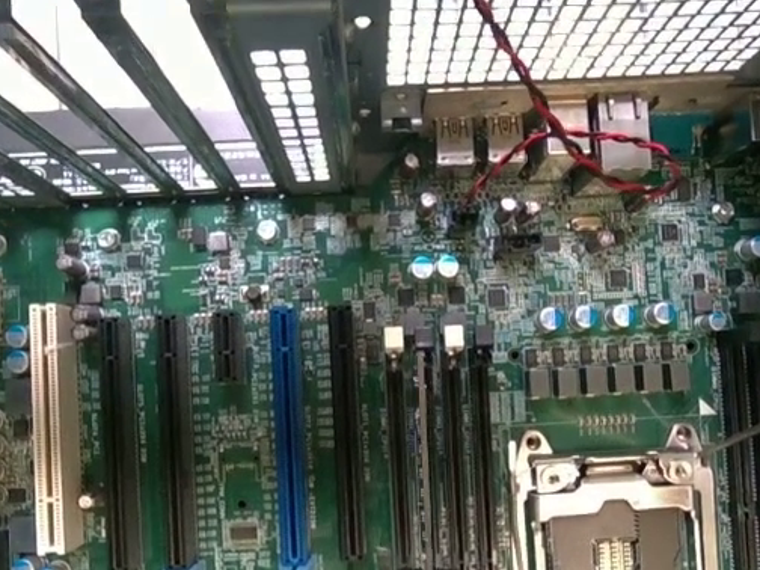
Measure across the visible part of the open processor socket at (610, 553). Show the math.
Physical size ≈ 7.6 cm
Edge pixels: (513, 556), (716, 550)
Size in the image = √((716 - 513)² + (556 - 550)²) = 203 px
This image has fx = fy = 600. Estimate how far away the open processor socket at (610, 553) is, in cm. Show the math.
Depth = focal length · physical size / size in the image = 600 · 7.6 / 203 = 22.5 cm
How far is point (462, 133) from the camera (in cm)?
20.4
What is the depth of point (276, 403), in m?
0.210
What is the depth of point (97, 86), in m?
0.138
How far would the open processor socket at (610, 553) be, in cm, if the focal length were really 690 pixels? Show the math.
Depth = focal length · physical size / size in the image = 690 · 7.6 / 203 = 25.8 cm
